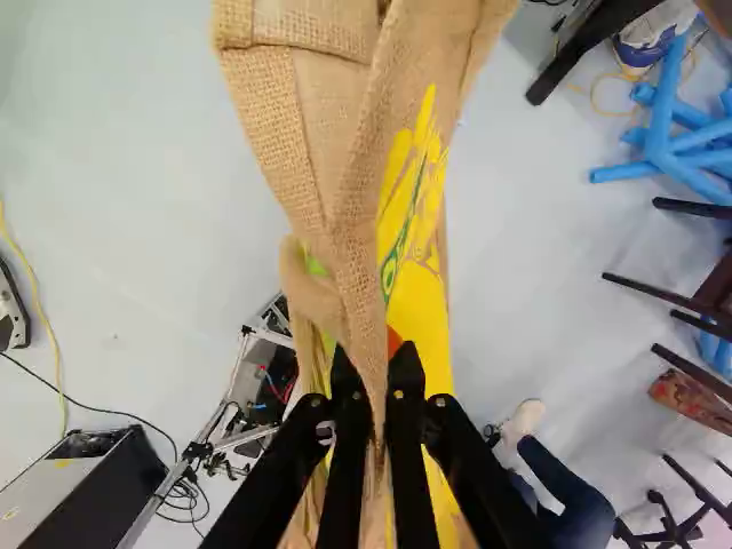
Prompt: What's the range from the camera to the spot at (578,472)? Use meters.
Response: Looks like 1.608 meters.

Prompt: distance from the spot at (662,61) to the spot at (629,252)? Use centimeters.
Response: It comes to 71.8 centimeters.

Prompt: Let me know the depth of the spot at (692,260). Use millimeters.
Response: Depth: 1210 millimeters.

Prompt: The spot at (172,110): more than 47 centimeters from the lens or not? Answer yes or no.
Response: Yes

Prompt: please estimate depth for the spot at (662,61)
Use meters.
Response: It's roughly 0.924 meters from the lens.

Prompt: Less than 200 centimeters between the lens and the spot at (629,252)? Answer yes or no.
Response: Yes

